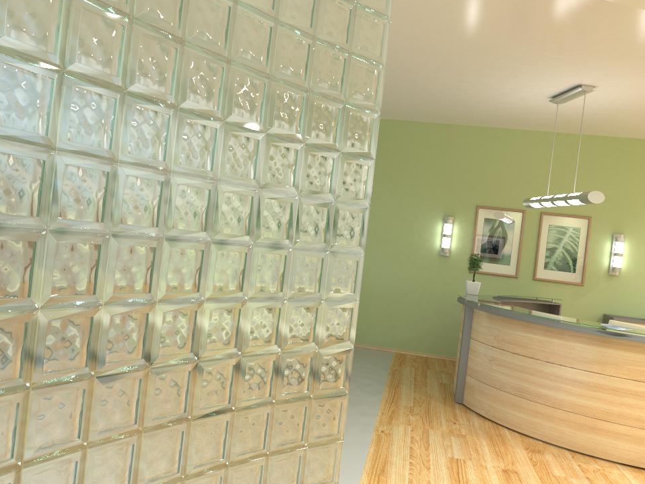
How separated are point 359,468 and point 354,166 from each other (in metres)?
2.72

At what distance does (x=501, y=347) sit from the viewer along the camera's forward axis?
5.88 metres

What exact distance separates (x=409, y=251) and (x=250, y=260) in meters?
7.06

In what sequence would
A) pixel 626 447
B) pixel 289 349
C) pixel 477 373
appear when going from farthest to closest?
pixel 477 373 > pixel 626 447 > pixel 289 349

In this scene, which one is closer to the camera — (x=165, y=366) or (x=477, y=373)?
(x=165, y=366)

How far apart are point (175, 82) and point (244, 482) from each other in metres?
1.44

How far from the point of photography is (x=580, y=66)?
5632 millimetres

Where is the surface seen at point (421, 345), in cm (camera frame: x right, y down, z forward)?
(149, 156, 898)

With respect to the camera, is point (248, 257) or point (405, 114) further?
point (405, 114)

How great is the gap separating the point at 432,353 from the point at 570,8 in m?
5.69

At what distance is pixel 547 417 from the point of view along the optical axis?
5.43m

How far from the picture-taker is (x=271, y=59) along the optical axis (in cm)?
211

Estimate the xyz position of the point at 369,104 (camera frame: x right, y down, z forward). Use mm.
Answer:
(197, -574, 2484)

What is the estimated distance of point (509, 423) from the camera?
18.8ft

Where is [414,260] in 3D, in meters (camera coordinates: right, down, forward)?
(1.38, 0.27, 9.00)

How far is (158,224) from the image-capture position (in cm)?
180

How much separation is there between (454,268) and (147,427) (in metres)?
7.49

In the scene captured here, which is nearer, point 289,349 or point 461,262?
point 289,349

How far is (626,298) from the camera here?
8508mm

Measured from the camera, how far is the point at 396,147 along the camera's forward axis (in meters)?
9.05

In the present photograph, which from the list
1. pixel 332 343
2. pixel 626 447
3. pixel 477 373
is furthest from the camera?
pixel 477 373

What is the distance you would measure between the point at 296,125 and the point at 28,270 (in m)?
1.12

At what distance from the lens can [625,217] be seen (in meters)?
8.51
